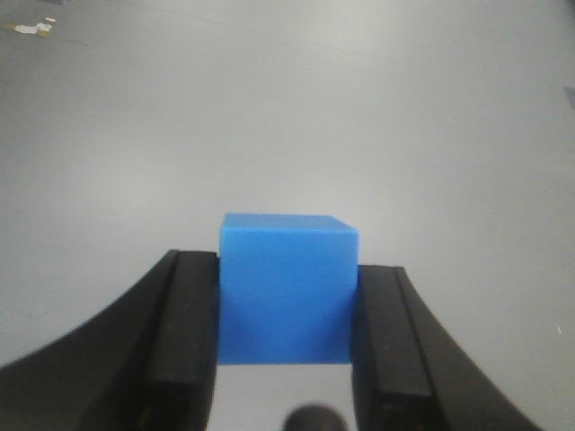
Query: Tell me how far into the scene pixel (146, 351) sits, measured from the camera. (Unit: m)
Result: around 0.076 m
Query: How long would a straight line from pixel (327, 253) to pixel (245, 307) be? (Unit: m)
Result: around 0.023 m
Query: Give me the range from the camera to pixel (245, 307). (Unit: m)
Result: around 0.106 m
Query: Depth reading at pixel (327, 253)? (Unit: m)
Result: around 0.105 m
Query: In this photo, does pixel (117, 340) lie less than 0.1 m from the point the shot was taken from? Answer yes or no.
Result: yes
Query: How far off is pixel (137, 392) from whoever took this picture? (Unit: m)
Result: around 0.071 m
